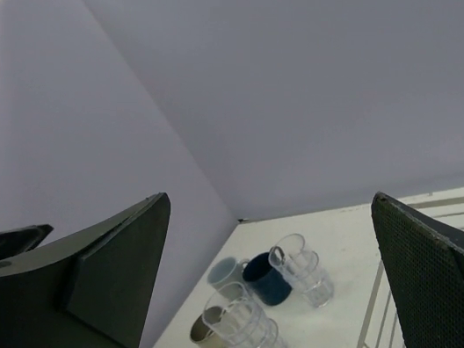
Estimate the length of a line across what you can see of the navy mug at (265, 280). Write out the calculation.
Physical size ~ 11.6 cm
Opposite edges: (251, 259), (280, 302)
Apparent size = sqrt((280 - 251)**2 + (302 - 259)**2) = 52 px
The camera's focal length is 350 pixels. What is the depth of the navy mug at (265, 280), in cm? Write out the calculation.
Distance = focal length * physical size / apparent size = 350 * 11.6 / 52 = 78.1 cm
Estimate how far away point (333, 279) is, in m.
0.744
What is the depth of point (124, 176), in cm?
97.2
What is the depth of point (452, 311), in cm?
8.3
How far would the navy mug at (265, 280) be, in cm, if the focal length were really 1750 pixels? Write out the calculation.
Distance = focal length * physical size / apparent size = 1750 * 11.6 / 52 = 390.4 cm
